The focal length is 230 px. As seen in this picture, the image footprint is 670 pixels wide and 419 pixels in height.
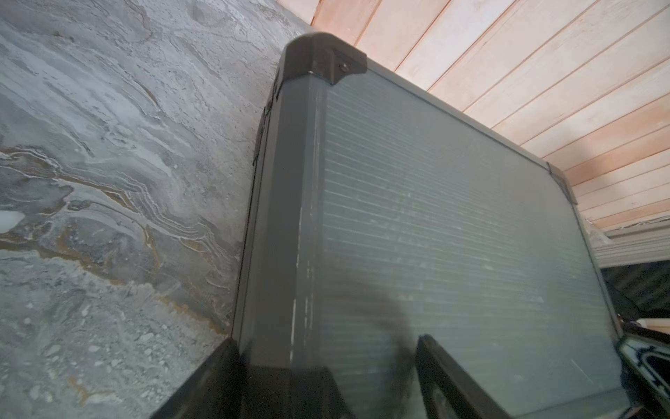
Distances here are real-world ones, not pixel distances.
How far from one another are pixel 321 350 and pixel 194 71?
9.00 inches

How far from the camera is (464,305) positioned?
0.394ft

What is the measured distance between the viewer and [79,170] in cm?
14.4

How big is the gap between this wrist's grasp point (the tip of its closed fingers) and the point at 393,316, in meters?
0.028

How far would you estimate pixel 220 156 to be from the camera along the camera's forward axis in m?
0.187

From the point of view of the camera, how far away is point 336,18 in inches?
11.97

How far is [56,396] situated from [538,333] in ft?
0.869

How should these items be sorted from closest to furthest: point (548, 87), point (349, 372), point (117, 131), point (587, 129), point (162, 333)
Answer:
point (349, 372)
point (162, 333)
point (117, 131)
point (548, 87)
point (587, 129)

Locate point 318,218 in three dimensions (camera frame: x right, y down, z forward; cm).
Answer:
(-0.4, 0.2, 9.4)

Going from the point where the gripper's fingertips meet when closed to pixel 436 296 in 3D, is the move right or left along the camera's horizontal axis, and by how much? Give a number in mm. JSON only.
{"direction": "right", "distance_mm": 51}

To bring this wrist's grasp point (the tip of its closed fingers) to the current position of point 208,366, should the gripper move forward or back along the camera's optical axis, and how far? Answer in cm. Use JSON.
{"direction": "back", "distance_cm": 1.8}

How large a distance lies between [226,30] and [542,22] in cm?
36.9

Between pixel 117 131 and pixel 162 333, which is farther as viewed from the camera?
pixel 117 131

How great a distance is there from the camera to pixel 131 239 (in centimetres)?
14.5

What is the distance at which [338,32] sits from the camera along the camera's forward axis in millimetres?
318

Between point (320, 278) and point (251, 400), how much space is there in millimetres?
40

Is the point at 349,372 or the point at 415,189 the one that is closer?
the point at 349,372

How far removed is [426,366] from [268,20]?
0.326 m

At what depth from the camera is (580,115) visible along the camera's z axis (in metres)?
0.374

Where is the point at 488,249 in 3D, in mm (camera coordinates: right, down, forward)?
(99, 20, 145)

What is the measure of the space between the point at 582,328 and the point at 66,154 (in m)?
0.366

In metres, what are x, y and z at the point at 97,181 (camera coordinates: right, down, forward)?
(-0.145, -0.020, 0.146)

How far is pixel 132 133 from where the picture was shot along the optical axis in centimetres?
16.3

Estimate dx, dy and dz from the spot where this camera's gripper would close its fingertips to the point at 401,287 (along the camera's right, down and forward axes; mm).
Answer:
(31, -20, 8)

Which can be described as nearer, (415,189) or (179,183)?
(415,189)

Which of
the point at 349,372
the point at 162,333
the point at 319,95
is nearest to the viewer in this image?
the point at 349,372

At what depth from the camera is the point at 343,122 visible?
118mm
